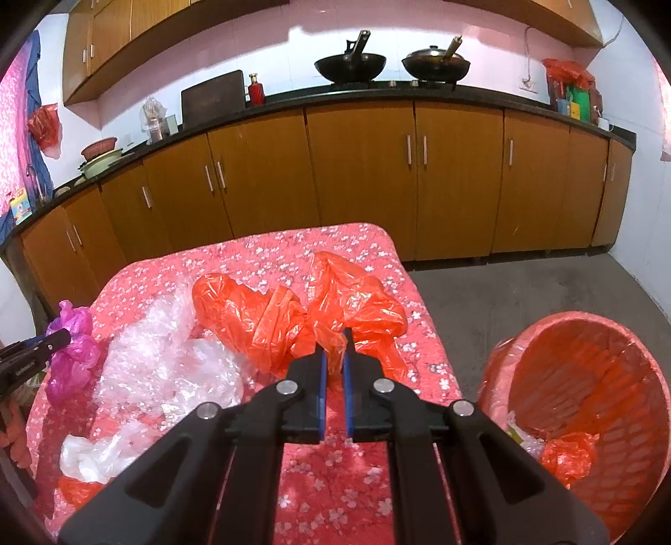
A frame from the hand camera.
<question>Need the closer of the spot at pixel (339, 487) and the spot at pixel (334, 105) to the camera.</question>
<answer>The spot at pixel (339, 487)</answer>
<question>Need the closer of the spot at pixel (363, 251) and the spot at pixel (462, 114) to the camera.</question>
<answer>The spot at pixel (363, 251)</answer>
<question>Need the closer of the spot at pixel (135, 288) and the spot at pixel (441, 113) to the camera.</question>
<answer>The spot at pixel (135, 288)</answer>
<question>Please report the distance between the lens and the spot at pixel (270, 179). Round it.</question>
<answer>About 35 inches</answer>
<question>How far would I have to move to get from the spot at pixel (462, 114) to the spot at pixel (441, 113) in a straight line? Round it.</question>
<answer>About 3 inches</answer>
